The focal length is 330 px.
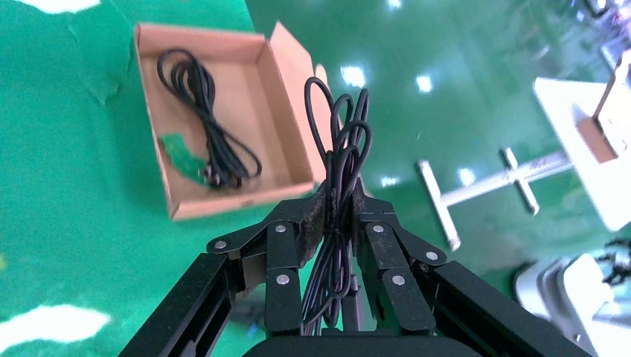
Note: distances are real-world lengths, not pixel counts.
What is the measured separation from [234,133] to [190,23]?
0.19m

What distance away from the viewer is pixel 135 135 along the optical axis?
393 mm

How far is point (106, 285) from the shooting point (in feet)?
1.08

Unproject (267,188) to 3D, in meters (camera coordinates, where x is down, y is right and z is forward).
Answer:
(0.009, -0.070, 0.455)

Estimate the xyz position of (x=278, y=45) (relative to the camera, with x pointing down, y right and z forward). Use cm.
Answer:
(-23.6, -6.7, 56.0)

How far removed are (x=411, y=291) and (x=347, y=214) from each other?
0.207ft

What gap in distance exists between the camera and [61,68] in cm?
37.9

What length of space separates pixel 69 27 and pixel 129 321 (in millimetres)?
361

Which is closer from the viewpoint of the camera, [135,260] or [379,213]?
[379,213]

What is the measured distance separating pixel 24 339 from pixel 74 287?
0.169ft

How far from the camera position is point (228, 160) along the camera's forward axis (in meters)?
0.42

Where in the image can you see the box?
(279,111)

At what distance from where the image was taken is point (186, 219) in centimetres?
38.8

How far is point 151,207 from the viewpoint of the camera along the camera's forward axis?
1.229ft

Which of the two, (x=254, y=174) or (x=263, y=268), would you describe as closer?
(x=263, y=268)

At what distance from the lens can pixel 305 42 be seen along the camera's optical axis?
0.61 metres

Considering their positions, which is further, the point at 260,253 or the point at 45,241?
the point at 45,241

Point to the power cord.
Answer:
(208,126)

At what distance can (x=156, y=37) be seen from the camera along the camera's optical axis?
40.9cm

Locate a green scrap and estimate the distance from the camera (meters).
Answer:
(175, 145), 0.408 meters
